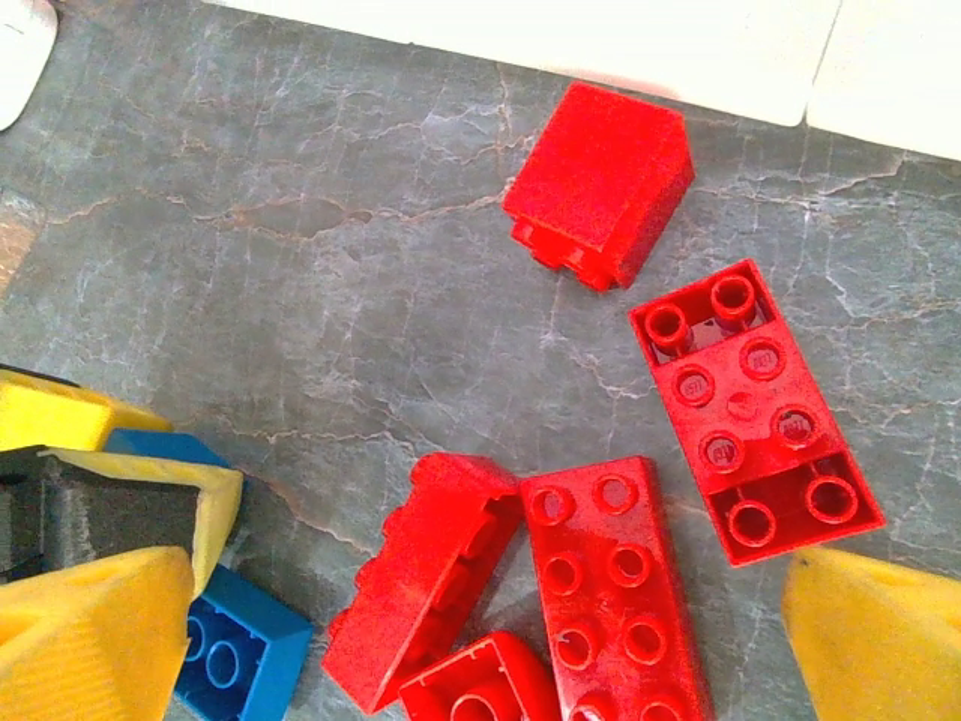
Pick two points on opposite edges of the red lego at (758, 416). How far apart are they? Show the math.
Physical size ~ 3.1 cm
Edge pixels: (684, 449), (819, 390)
Apparent size = sqrt((819 - 684)**2 + (449 - 390)**2) = 147 px
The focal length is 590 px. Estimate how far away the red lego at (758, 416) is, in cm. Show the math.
Distance = focal length * physical size / apparent size = 590 * 3.1 / 147 = 12.4 cm
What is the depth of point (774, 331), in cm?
13.2
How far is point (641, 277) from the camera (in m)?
0.17
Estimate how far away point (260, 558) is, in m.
0.20
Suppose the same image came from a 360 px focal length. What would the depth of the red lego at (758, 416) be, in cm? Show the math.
Distance = focal length * physical size / apparent size = 360 * 3.1 / 147 = 7.6 cm
